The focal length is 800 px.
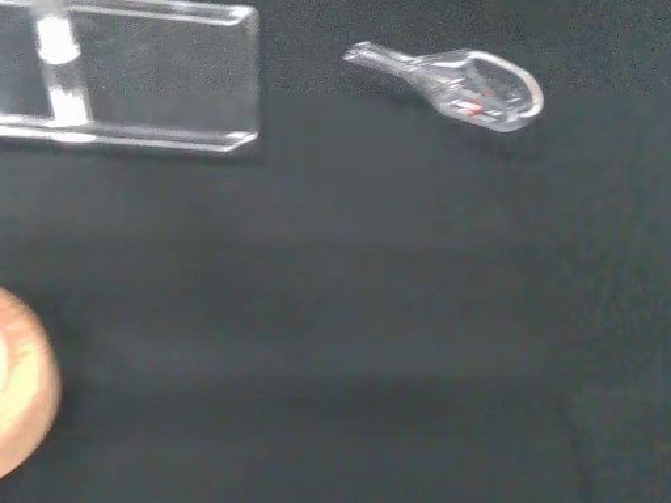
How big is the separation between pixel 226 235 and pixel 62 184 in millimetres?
82

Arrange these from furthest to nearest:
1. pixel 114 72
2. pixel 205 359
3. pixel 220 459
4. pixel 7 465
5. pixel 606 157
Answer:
pixel 606 157
pixel 114 72
pixel 205 359
pixel 220 459
pixel 7 465

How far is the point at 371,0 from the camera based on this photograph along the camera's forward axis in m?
0.489

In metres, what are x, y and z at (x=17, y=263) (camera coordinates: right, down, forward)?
(-0.142, 0.006, 0.357)

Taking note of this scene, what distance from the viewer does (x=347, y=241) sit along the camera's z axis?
0.392 metres

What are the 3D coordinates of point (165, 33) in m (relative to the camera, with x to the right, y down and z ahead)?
(-0.094, -0.120, 0.444)

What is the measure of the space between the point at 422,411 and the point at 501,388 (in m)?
0.040

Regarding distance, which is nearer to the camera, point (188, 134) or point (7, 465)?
point (7, 465)

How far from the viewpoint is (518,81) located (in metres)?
0.453

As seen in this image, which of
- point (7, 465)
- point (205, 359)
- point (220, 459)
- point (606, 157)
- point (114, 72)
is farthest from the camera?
point (606, 157)

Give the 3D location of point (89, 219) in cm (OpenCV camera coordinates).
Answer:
(-11.5, -1.5, 37.5)

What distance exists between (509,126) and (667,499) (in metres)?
0.208

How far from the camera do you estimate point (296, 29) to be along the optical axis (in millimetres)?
466

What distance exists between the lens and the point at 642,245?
16.60 inches

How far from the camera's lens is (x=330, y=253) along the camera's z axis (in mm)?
387

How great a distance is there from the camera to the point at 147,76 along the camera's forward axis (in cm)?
42.5

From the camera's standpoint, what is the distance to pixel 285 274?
0.376 meters

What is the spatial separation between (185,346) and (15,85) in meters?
0.169

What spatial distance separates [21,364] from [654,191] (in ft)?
1.093

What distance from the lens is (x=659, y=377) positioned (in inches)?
14.97

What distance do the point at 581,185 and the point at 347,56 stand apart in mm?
147

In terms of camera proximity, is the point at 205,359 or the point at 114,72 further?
the point at 114,72

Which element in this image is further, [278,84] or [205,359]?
[278,84]
